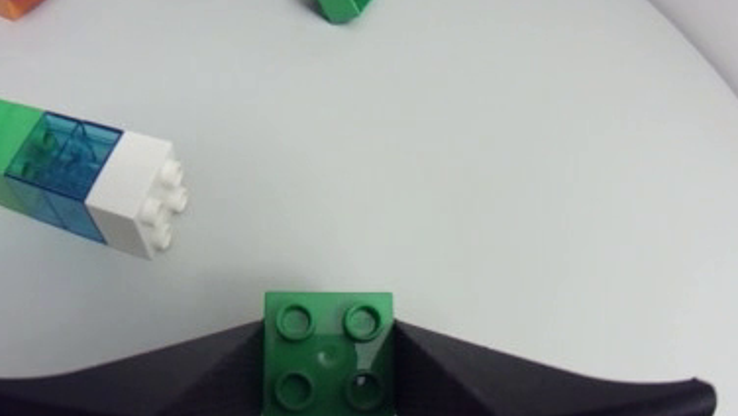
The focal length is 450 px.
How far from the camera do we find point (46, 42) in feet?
0.619

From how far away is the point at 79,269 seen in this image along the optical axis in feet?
0.453

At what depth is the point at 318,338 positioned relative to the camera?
9.9 centimetres

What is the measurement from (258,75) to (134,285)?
0.117m

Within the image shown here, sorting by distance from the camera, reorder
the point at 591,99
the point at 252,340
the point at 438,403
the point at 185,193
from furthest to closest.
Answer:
1. the point at 591,99
2. the point at 185,193
3. the point at 252,340
4. the point at 438,403

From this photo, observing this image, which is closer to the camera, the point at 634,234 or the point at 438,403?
the point at 438,403

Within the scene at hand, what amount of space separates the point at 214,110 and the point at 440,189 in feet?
0.350

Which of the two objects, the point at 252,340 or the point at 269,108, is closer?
the point at 252,340

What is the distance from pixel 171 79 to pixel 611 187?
24.0 cm

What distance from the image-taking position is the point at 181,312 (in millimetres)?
141

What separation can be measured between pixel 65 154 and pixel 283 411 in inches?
4.39

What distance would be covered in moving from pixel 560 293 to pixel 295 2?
0.702 feet

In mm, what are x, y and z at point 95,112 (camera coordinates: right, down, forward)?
(-124, -44, 174)

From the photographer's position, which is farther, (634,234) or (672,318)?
(634,234)

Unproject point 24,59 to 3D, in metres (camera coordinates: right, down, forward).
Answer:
(-0.185, -0.082, 0.179)

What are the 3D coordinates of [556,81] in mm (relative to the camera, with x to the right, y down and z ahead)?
(124, -83, 268)

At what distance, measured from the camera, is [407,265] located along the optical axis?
0.172m

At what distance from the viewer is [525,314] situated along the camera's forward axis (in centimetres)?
17.3

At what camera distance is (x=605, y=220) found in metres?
0.214

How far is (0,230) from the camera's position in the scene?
0.135 m

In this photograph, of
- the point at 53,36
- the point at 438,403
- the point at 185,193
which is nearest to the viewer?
the point at 438,403

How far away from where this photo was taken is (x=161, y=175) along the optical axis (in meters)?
0.136

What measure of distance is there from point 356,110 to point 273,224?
7.3 centimetres
